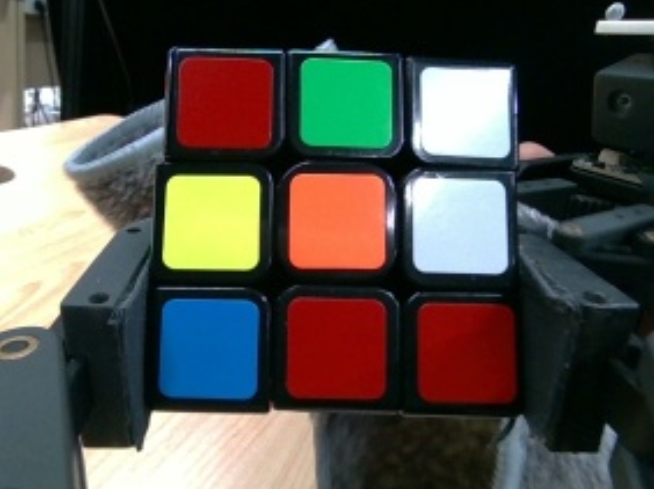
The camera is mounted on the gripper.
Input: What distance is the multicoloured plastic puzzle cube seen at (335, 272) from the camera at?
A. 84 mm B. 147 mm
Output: A.
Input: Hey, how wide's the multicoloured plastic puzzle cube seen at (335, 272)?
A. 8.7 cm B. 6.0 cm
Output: B.
